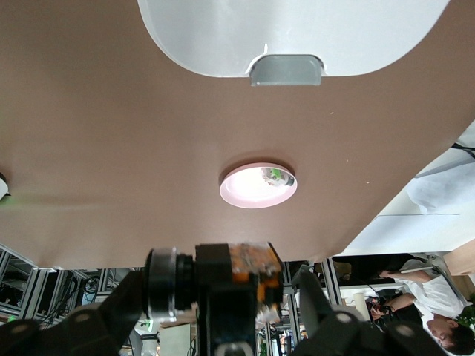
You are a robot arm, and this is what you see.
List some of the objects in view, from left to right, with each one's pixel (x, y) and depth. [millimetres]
- white cloth: [436, 296]; 1898 mm
- white cloth: [452, 188]; 750 mm

